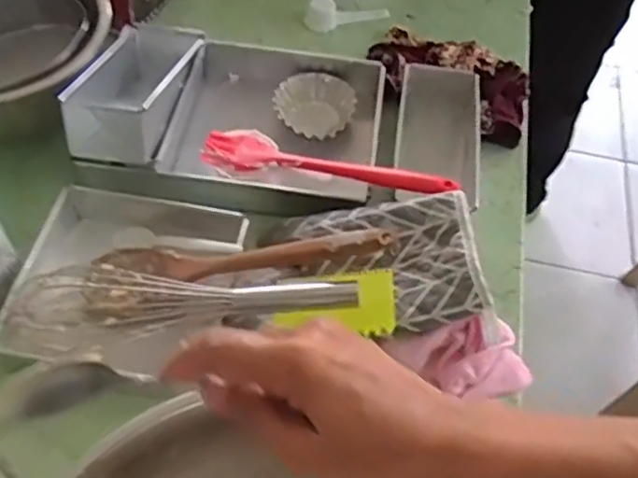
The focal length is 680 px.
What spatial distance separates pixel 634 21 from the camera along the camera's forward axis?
205.5cm

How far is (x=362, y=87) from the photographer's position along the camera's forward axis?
31.17 inches

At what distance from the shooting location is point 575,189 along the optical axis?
1.623m

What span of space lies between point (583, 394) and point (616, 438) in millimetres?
1164

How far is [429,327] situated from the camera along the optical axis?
23.38 inches

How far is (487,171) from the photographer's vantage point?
2.477ft

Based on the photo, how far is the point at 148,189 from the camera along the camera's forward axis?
0.699 m

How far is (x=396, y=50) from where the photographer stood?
2.805ft

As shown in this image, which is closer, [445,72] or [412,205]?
[412,205]

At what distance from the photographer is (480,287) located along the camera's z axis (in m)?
0.588

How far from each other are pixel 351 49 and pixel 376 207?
0.314 m

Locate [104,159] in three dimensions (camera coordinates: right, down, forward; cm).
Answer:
(-21.2, -7.9, 66.7)

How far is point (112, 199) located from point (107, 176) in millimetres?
24

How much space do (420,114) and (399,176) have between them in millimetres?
182

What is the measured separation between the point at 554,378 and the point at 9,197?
3.597ft

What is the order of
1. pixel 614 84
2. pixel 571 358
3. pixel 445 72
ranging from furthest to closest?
1. pixel 614 84
2. pixel 571 358
3. pixel 445 72

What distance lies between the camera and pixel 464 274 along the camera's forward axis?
0.586 m

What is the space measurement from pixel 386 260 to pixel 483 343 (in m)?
0.115

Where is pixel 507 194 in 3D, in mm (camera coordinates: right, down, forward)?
(213, -50, 763)

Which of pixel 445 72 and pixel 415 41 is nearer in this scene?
pixel 445 72

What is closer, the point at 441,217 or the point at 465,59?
the point at 441,217

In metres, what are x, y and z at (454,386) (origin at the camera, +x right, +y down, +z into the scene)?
(0.120, 0.131, 0.598)

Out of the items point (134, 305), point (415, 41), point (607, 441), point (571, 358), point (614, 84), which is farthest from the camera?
point (614, 84)
